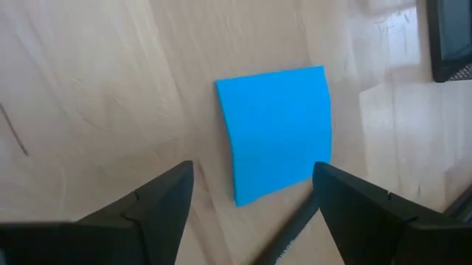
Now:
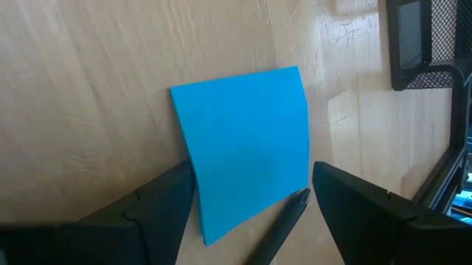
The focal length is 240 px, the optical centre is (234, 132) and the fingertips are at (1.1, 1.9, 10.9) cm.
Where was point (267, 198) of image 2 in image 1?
[291, 176]
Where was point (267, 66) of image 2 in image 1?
[299, 64]
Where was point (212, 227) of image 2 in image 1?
[245, 193]
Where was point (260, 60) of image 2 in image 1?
[294, 59]
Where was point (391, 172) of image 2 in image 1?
[433, 164]
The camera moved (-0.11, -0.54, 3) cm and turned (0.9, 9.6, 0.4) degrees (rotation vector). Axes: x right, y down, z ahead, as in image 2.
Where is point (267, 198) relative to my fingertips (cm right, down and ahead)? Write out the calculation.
Match in image 1: (291, 176)
Lens distortion: small
Corrected for the turn = (291, 176) rotated by (-0.9, -9.6, -0.4) degrees = (250, 179)
Disparity in y = 179 - 198 = -19 px
Pixels from centre = 179 - 132 = 47 px
Depth = (focal length × move down - pixels from centre × move ahead) / disparity = (240 × (-0.54) - 47 × 3) / (-19) = (-129.6 - 141) / (-19) = -270.6 / (-19) = 14.2 cm
Right of the camera = (x - centre x) × depth / focal length = (267 - 234) × 14.2 / 240 = 2.0 cm
Down from the camera = (y - centre y) × depth / focal length = (198 - 132) × 14.2 / 240 = 3.9 cm
Offset = (right, down, depth) - fingertips = (2.0, 3.9, 14.2) - (1.1, 1.9, 10.9) = (0.9, 2.0, 3.3) cm
Would the fingertips close on that exact spot? no
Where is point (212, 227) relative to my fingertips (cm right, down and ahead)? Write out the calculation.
Match in image 1: (245, 193)
Lens distortion: small
Corrected for the turn = (245, 193) rotated by (-0.9, -9.6, -0.4) degrees = (205, 197)
Disparity in y = 197 - 227 = -30 px
Pixels from centre = 197 - 132 = 65 px
Depth = (focal length × move down - pixels from centre × move ahead) / disparity = (240 × (-0.54) - 65 × 3) / (-30) = (-129.6 - 195) / (-30) = -324.6 / (-30) = 10.8 cm
Right of the camera = (x - centre x) × depth / focal length = (212 - 234) × 10.8 / 240 = -1.0 cm
Down from the camera = (y - centre y) × depth / focal length = (227 - 132) × 10.8 / 240 = 4.3 cm
Offset = (right, down, depth) - fingertips = (-1.0, 4.3, 10.8) - (1.1, 1.9, 10.9) = (-2.1, 2.4, -0.1) cm
Would the fingertips close on that exact spot? no
